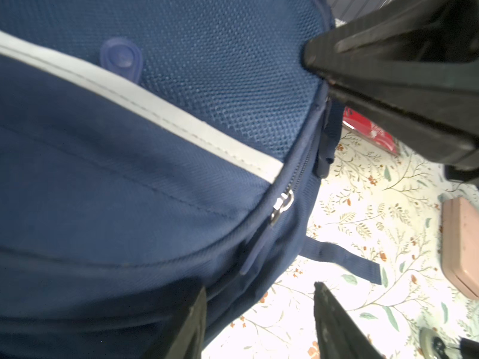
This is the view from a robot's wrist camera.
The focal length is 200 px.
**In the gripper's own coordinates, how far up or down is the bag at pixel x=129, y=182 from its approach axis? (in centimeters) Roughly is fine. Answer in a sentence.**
In gripper coordinates, the vertical correction needed to align with the bag at pixel x=129, y=182 is 5 cm up.

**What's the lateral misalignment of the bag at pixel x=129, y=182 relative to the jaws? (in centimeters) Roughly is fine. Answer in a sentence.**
The off-center distance of the bag at pixel x=129, y=182 from the gripper centerline is 5 cm left.

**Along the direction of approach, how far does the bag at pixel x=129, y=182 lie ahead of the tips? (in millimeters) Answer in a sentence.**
In the gripper's forward direction, the gap from the tips to the bag at pixel x=129, y=182 measures 6 mm.

